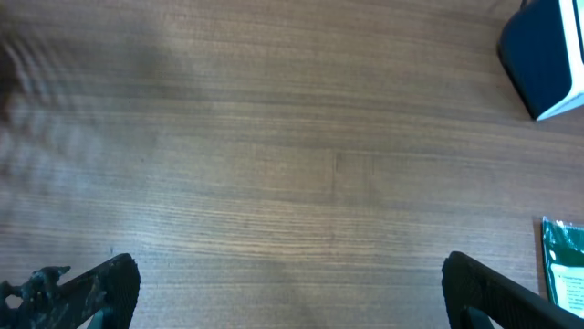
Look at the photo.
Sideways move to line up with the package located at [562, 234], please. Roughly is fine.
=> 27 centimetres right
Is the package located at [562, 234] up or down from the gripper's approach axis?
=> down
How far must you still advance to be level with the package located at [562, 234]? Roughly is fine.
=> 16 centimetres
